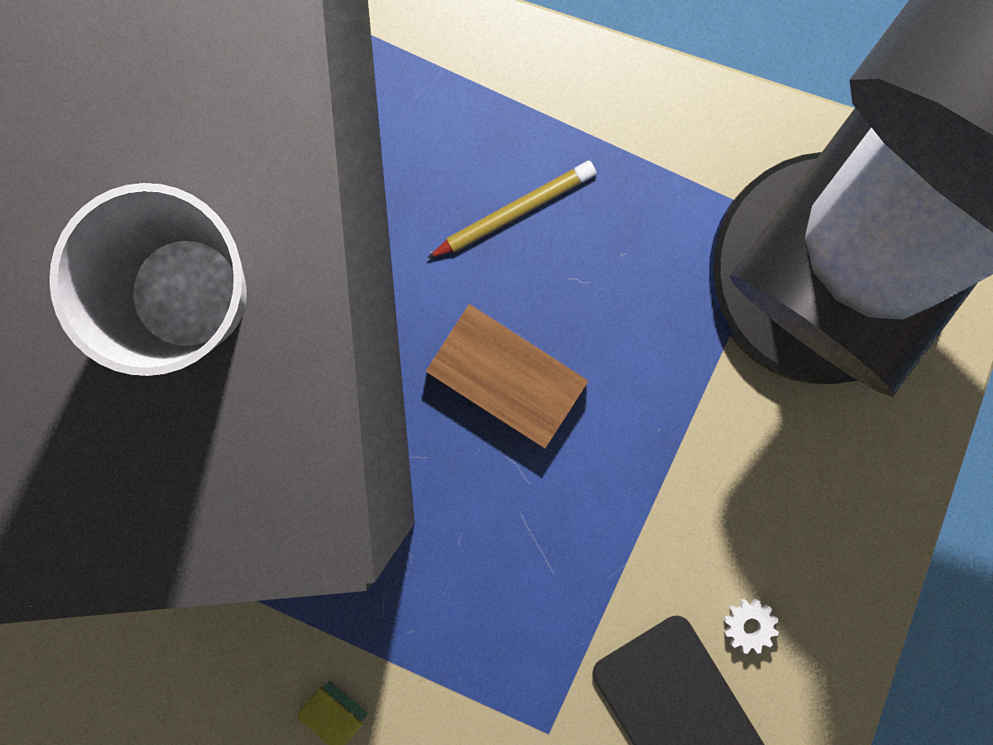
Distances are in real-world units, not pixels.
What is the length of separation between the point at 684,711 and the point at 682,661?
3.0cm

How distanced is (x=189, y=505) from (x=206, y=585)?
0.111 ft

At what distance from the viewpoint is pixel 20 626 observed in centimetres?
138.7

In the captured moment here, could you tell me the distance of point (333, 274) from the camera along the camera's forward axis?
3.050 ft

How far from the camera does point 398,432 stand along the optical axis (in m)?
1.273

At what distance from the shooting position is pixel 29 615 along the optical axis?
3.042ft

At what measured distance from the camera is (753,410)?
138.9cm

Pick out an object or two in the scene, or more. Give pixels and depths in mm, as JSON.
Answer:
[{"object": "cup", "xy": [146, 280], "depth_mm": 925}, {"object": "block", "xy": [506, 376], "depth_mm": 1361}]

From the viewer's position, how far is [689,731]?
1.378 metres

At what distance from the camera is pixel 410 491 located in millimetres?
1369

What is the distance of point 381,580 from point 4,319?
0.500 meters

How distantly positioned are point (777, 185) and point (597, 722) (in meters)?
0.347

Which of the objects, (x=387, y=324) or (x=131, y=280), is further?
(x=387, y=324)

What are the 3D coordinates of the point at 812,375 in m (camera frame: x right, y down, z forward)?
(0.190, 0.002, 1.354)

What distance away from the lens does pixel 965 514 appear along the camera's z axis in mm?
2106

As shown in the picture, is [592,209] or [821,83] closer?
[592,209]

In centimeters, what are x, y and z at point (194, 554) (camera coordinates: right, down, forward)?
(-12.5, 7.5, 92.8)

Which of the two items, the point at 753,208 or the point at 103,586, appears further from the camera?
the point at 753,208
